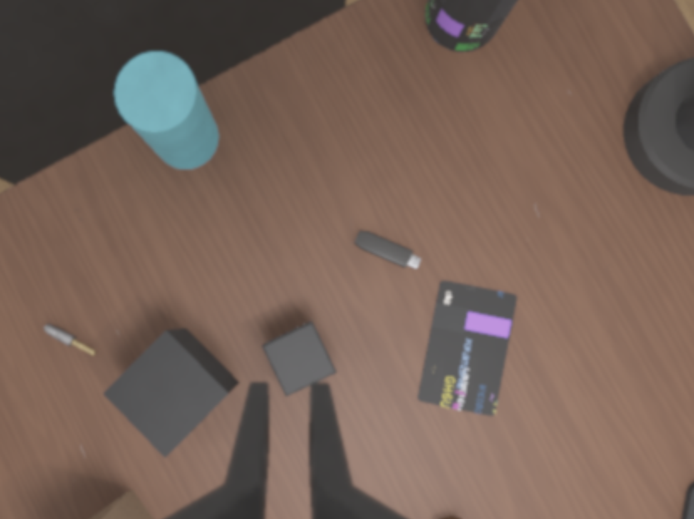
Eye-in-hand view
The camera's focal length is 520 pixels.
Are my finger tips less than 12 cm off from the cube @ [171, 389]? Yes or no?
no
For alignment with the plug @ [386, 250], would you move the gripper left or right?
right
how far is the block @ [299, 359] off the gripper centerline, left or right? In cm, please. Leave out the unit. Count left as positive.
-0.5
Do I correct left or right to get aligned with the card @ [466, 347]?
right
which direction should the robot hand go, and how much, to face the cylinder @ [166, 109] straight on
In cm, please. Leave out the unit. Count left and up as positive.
(7.1, 5.1)
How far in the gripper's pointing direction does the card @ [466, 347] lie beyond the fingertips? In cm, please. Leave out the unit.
22.3
